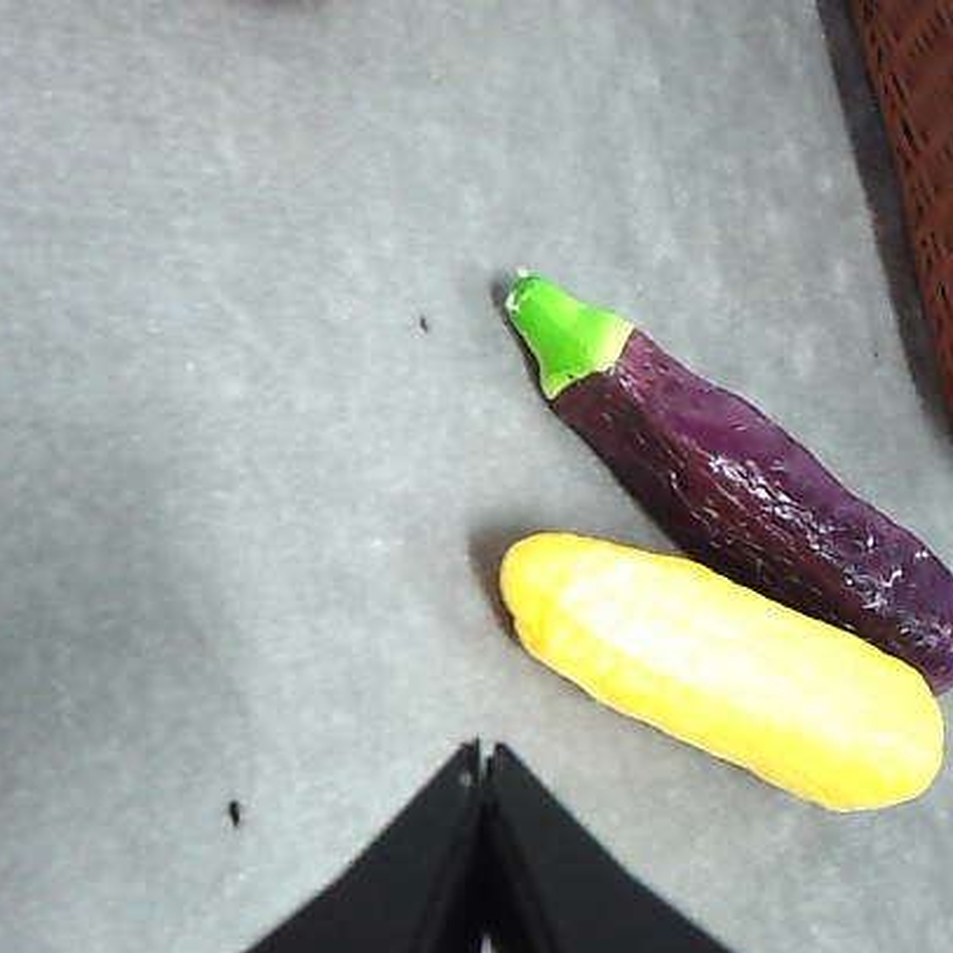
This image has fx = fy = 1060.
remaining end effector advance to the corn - 10.1 centimeters.
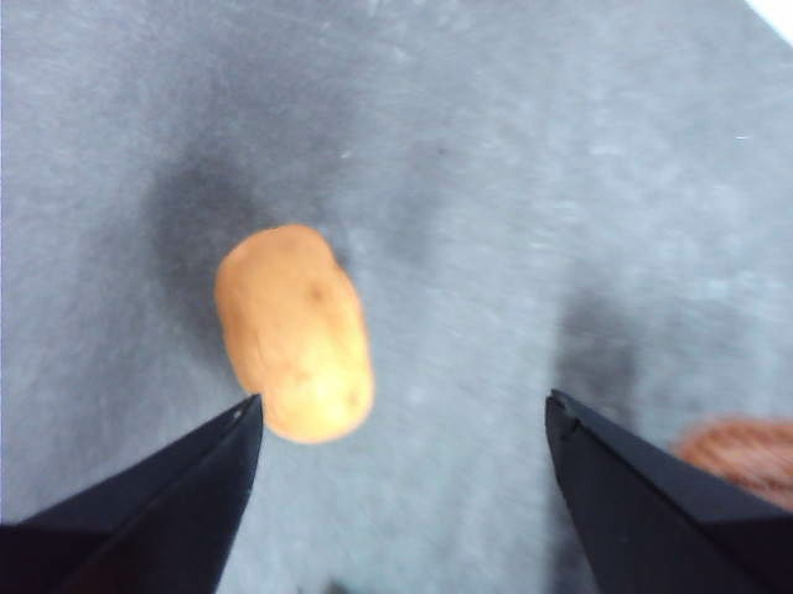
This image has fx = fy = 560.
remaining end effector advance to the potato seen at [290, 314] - 9.3 centimeters.
